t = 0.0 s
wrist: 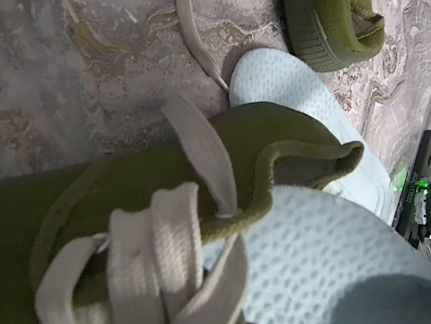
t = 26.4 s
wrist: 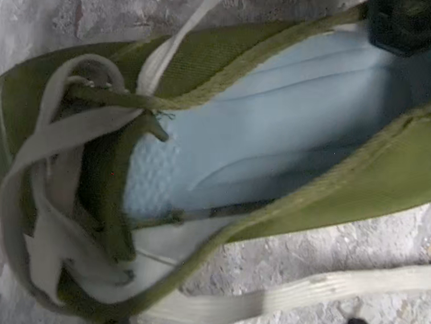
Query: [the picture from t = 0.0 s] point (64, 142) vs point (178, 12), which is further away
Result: point (178, 12)
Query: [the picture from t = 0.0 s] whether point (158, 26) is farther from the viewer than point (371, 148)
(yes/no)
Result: no
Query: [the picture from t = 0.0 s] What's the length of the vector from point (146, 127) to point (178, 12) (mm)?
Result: around 62 mm
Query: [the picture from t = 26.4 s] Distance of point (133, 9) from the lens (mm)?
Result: around 220 mm
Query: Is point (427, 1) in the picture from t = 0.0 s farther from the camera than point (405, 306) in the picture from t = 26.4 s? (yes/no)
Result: yes
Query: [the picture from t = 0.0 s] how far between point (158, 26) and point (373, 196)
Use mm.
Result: around 279 mm
